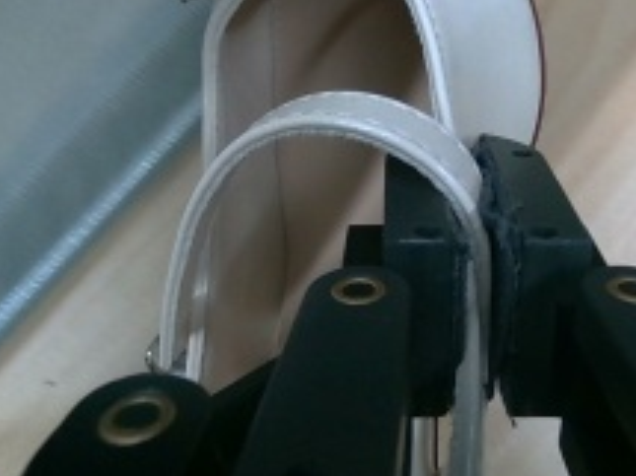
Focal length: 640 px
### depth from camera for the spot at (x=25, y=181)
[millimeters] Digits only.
215

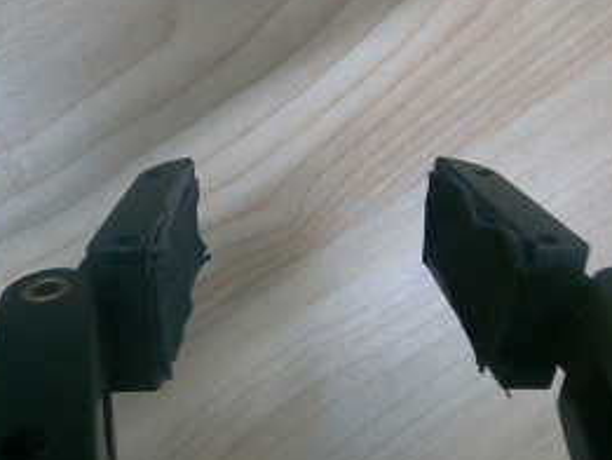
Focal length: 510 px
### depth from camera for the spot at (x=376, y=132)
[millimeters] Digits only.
149

